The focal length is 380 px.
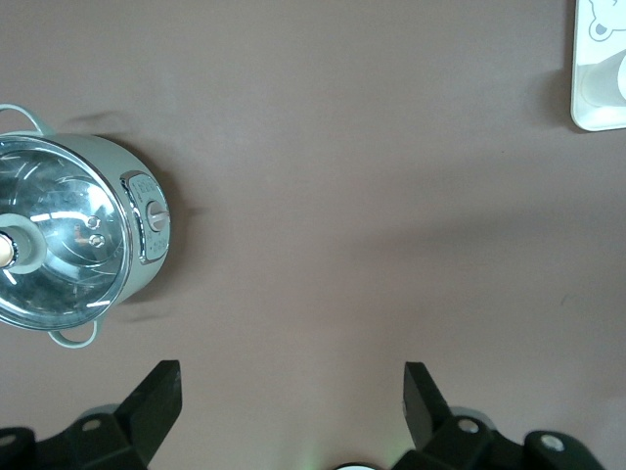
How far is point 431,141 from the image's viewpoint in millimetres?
545

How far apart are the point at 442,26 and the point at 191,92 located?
36.0 cm

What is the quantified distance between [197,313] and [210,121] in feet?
0.990

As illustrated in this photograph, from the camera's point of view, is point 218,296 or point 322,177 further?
point 218,296

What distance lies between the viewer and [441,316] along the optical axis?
0.604m

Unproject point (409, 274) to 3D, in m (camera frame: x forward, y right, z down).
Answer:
(0.590, 0.145, 0.055)

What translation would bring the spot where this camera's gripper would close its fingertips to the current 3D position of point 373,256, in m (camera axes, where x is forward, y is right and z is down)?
(0.421, 0.098, -0.036)

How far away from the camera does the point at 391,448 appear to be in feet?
2.170

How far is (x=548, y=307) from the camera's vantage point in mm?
595

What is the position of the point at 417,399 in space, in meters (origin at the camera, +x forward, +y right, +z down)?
(0.129, 0.034, 0.055)

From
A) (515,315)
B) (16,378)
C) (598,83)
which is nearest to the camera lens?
(598,83)

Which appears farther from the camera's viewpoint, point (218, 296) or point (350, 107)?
point (218, 296)

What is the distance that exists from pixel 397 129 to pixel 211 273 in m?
0.357

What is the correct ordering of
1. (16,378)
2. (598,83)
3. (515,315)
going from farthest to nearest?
(16,378)
(515,315)
(598,83)

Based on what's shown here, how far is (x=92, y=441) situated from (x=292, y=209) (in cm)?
48.6

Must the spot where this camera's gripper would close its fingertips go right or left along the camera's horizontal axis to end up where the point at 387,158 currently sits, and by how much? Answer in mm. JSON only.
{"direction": "right", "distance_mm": 115}

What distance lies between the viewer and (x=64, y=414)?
0.665 m

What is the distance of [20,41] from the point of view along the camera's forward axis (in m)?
0.530

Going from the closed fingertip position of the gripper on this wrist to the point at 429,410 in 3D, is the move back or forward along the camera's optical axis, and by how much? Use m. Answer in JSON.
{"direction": "back", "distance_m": 0.049}

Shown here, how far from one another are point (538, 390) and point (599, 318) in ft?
0.496

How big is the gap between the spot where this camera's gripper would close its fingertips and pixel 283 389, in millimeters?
517

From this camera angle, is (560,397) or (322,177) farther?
(560,397)

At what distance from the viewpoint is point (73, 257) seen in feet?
1.769

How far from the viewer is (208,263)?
1.957ft

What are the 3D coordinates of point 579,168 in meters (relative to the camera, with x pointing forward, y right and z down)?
(0.547, 0.383, -0.102)

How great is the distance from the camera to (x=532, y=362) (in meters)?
0.617

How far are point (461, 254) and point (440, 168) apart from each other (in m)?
0.135
